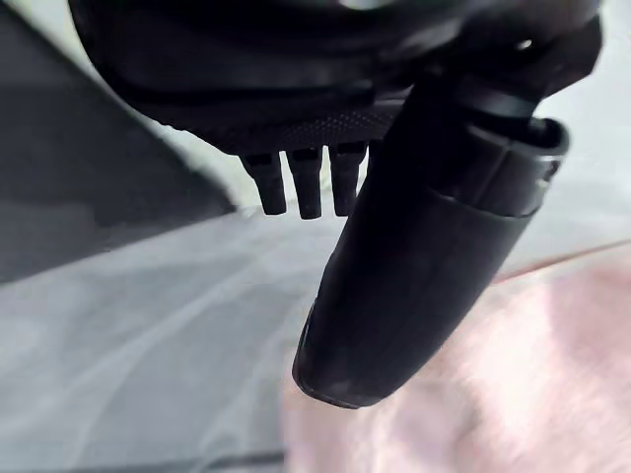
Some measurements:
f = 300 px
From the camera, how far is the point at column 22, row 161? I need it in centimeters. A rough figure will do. 25cm.
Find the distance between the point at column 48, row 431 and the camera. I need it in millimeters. 277mm.
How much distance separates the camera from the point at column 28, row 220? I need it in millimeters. 325mm.
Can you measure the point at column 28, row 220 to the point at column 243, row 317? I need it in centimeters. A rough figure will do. 27cm.
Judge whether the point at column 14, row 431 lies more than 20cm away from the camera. Yes.
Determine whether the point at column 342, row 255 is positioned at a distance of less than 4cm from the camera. No.
